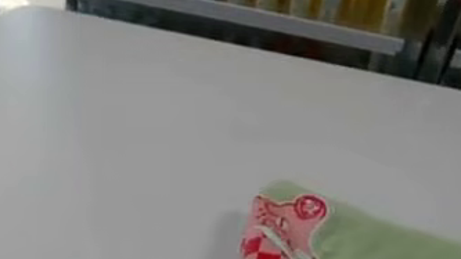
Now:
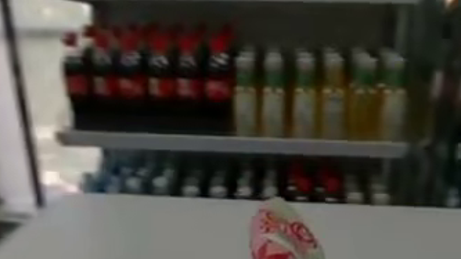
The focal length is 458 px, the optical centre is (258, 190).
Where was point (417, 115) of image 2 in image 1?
[421, 9]
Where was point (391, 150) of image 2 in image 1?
[385, 44]
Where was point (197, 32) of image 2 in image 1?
out of view
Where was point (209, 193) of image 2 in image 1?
hidden
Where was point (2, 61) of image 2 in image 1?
out of view
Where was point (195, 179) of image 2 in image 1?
hidden
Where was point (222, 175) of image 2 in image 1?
hidden
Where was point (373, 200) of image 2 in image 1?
hidden
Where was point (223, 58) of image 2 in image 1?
out of view
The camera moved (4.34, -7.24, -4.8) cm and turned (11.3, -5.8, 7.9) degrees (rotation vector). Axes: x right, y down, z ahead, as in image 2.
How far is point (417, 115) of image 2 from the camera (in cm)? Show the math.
In image 1: (421, 9)
Lens distortion: small
Corrected for the turn = (421, 9) rotated by (-11.3, 5.8, -7.9) degrees = (443, 79)
Disparity in y = 79 − 115 = -36 px
Pixels from centre = 79 − 190 = -111 px
Depth = (focal length × move down − pixels from centre × move ahead) / disparity = (458 × (-7.24) − (-111) × (-4.8)) / (-36) = (-3315.92 − 532.8) / (-36) = -3848.72 / (-36) = 106.9 cm
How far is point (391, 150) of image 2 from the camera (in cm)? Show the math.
In image 1: (385, 44)
Lens distortion: small
Corrected for the turn = (385, 44) rotated by (-11.3, 5.8, -7.9) degrees = (414, 117)
Disparity in y = 117 − 150 = -33 px
Pixels from centre = 117 − 190 = -73 px
Depth = (focal length × move down − pixels from centre × move ahead) / disparity = (458 × (-7.24) − (-73) × (-4.8)) / (-33) = (-3315.92 − 350.4) / (-33) = -3666.32 / (-33) = 111.1 cm
